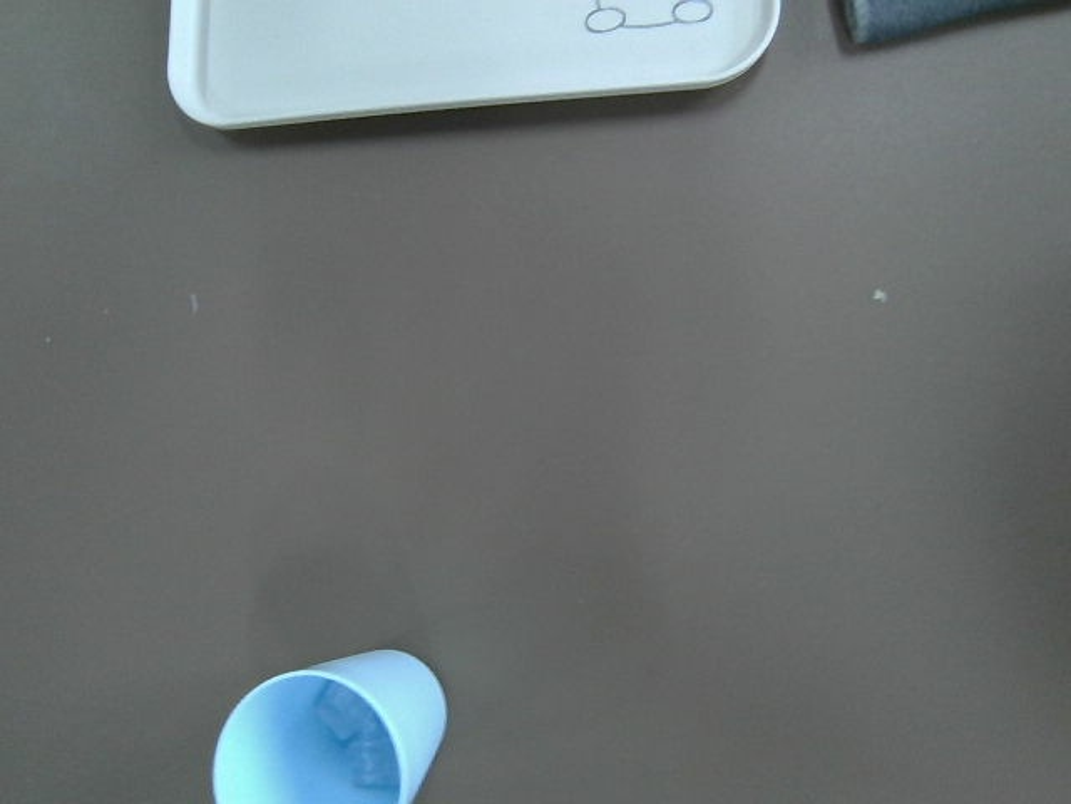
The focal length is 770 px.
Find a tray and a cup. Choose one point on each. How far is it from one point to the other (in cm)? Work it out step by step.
Tray: pixel (469, 77), depth ≈ 38.2 cm
Cup: pixel (328, 737), depth ≈ 35.2 cm
Offset in the image plane ≈ 31.8 cm
Depth offset = 38.2 - 35.2 = 3.0 cm
Straight-line distance = √(offset in the image plane² + depth offset²) = √(31.8² + 3.0²) = 31.9 cm
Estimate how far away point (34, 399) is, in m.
0.413
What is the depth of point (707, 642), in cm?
34.0
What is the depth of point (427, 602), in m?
0.365
